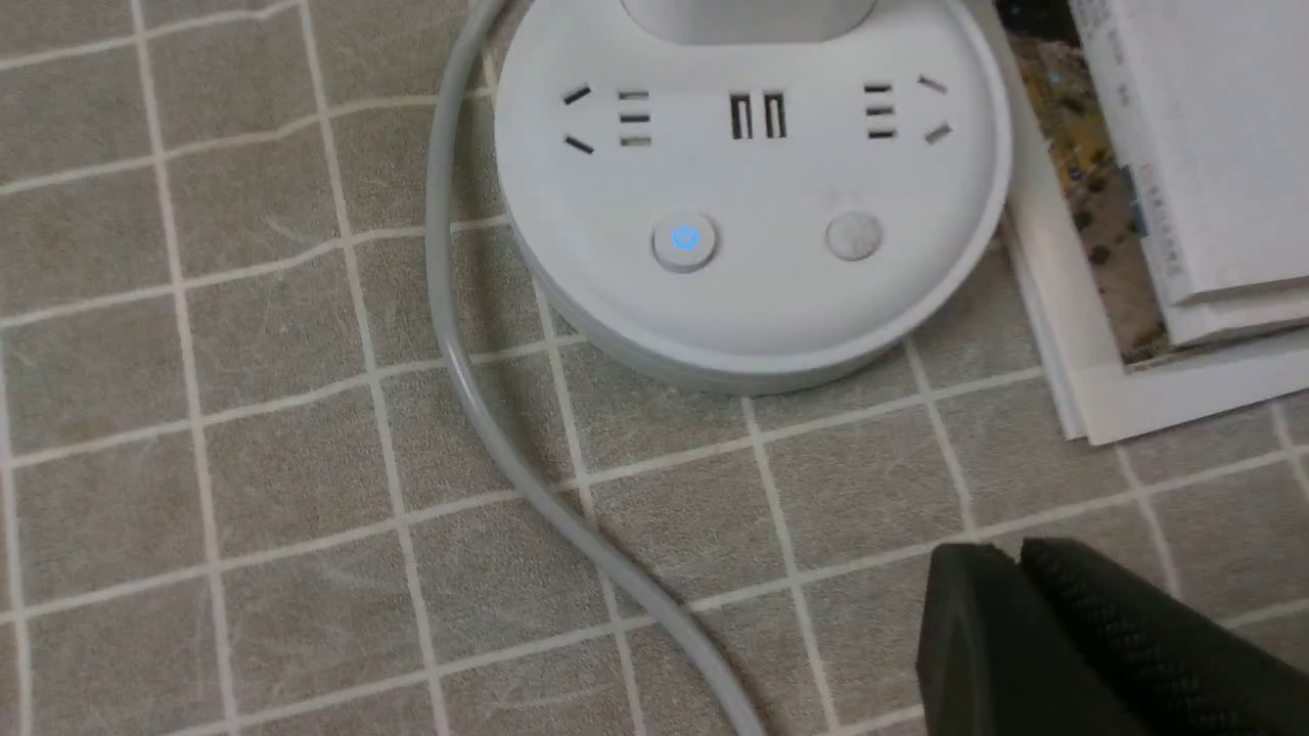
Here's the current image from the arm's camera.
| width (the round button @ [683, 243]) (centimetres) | 1.5 |
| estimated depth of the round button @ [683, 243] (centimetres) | 22.2 |
